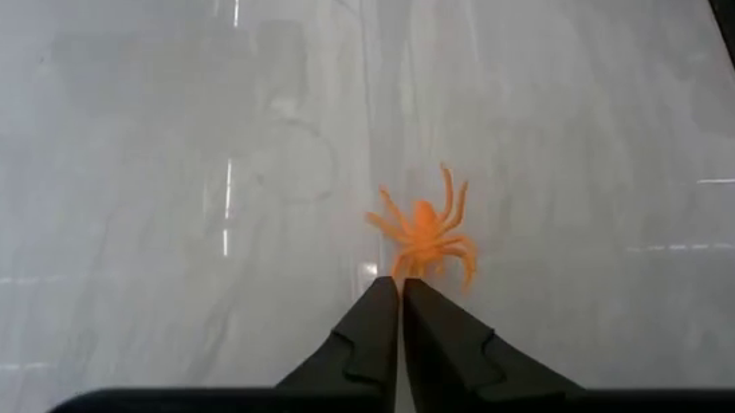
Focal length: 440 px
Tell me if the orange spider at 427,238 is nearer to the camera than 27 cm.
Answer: yes
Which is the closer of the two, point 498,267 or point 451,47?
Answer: point 498,267
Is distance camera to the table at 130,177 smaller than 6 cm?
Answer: no
